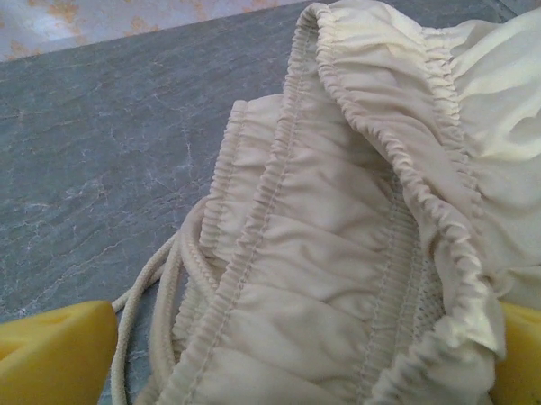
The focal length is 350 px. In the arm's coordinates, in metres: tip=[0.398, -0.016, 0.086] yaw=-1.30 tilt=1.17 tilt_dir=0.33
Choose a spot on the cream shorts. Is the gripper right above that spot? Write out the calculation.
Cream shorts: at (359, 243)
Spot straight below the gripper: (293, 318)
Gap right in the picture ~ 0.020 m
Gap up in the picture ~ 0.018 m
Picture right, in the arm's axes = (cos(yaw), sin(yaw)) = (cos(-1.30), sin(-1.30)) = (0.267, -0.964)
Picture up, in the arm's axes = (-sin(yaw), cos(yaw)) = (0.964, 0.267)
Move = gap right * picture right + gap up * picture up = 0.020 * (0.267, -0.964) + 0.018 * (0.964, 0.267) = (0.023, -0.014) m
Target = tip + move = (0.398, -0.016) + (0.023, -0.014) = (0.421, -0.030) m
Length of the move = sqrt(0.023**2 + (-0.014)**2) = 0.027 m
Lined up (within 0.02 m)? 0.027 >= 0.02, so no
